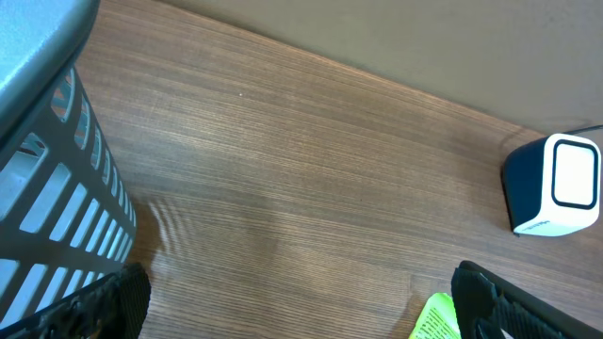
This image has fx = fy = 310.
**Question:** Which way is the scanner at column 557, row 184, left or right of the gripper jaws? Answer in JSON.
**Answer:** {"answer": "right"}

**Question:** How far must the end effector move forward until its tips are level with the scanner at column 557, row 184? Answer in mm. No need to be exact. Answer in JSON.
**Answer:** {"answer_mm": 257}

